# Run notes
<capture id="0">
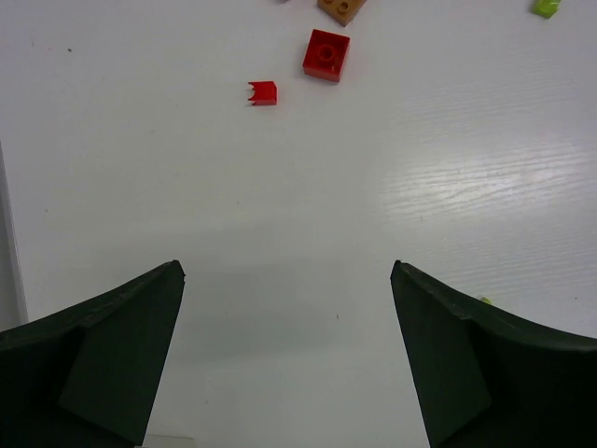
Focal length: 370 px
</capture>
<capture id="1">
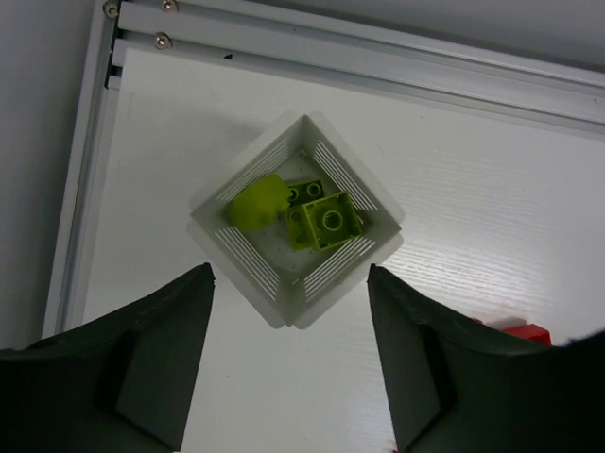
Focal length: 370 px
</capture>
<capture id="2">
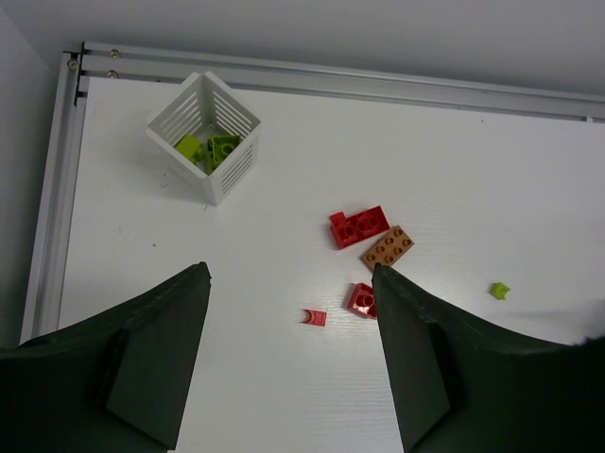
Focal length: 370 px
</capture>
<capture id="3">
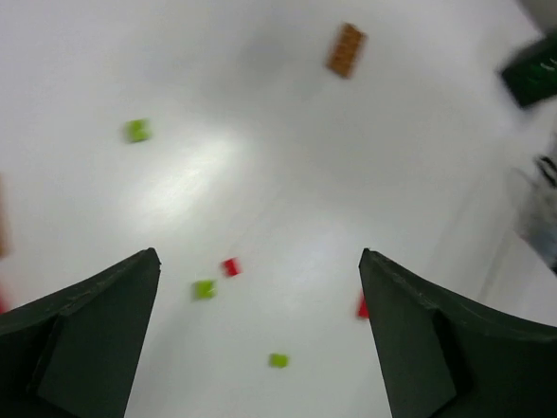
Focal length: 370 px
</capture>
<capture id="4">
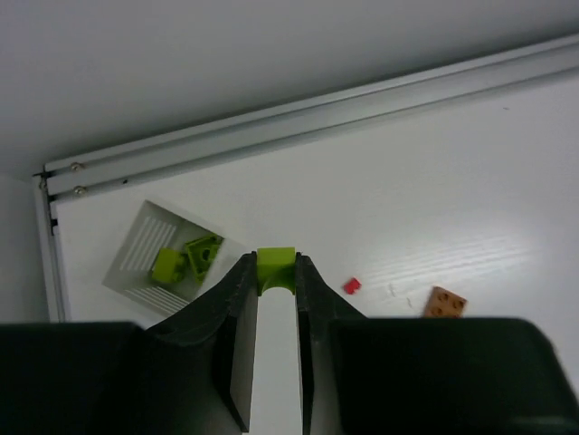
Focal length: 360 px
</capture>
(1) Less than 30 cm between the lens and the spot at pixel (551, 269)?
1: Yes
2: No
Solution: 2
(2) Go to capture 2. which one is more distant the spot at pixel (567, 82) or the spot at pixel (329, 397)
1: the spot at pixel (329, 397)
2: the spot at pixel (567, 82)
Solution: 2
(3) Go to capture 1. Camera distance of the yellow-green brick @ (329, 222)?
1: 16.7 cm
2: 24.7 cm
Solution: 2
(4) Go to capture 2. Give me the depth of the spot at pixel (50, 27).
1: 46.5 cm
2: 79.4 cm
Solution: 1
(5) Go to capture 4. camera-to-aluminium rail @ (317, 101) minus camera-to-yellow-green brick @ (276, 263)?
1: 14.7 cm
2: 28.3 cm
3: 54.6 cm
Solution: 2
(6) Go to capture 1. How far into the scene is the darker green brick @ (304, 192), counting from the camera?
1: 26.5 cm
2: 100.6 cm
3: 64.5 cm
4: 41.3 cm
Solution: 1
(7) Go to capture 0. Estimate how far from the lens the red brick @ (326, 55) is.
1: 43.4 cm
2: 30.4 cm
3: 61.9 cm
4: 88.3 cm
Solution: 2
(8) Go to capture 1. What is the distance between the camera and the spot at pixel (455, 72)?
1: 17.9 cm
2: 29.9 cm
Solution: 2
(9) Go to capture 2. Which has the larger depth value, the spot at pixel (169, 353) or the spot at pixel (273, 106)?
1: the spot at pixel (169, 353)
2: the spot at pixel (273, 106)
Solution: 2
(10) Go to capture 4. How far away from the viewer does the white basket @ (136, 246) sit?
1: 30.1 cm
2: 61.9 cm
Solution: 1
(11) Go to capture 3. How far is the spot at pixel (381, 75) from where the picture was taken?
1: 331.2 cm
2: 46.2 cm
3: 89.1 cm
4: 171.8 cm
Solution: 2
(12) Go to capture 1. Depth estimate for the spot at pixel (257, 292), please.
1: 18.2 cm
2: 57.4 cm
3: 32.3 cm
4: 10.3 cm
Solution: 1
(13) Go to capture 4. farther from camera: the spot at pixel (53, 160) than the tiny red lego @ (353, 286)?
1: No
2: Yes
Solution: 2
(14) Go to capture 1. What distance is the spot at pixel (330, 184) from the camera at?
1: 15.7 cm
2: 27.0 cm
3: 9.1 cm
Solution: 2
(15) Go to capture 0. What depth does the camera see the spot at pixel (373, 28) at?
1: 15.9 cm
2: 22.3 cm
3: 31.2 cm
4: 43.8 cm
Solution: 3
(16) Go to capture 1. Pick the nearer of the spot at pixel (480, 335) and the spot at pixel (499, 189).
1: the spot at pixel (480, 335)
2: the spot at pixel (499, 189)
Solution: 1
